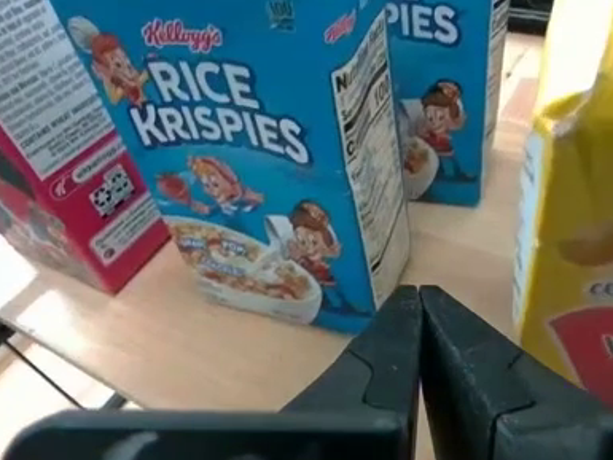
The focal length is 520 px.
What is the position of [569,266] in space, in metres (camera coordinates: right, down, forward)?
(0.040, 0.006, 0.074)

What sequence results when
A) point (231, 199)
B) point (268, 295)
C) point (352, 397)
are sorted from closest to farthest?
1. point (352, 397)
2. point (231, 199)
3. point (268, 295)

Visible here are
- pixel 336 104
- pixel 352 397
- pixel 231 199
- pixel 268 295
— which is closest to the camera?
pixel 352 397

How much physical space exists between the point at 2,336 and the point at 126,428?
0.440 metres

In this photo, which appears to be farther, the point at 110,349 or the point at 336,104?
the point at 110,349

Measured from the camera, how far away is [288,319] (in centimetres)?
18.4

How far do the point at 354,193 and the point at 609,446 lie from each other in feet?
0.327

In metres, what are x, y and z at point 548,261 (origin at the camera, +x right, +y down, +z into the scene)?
(0.037, 0.005, 0.075)

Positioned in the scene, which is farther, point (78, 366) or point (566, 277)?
point (78, 366)

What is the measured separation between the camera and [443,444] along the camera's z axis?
0.261 feet

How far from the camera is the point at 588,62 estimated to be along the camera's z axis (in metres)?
0.063

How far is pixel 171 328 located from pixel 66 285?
5.8 centimetres

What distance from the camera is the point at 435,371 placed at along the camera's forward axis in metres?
0.083

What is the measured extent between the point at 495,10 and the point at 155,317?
0.534 ft

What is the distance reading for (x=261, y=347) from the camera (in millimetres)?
184

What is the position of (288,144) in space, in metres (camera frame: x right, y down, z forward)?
(-0.004, -0.021, 0.128)

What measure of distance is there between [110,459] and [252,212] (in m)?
0.118

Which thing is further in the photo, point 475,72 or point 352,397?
point 475,72

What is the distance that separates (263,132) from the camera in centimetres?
13.0

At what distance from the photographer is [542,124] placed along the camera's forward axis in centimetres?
6.5

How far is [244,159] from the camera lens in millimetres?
141

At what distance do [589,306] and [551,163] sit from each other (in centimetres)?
2.8

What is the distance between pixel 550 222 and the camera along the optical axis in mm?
71
